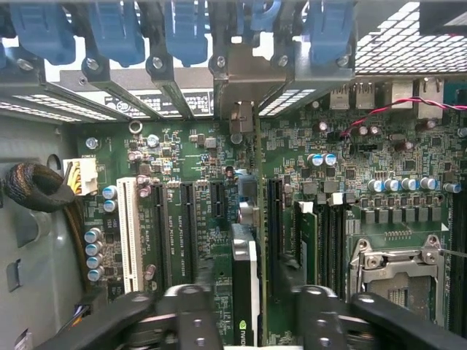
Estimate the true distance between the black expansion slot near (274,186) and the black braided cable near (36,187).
About 140 millimetres

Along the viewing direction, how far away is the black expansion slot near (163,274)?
About 206 millimetres

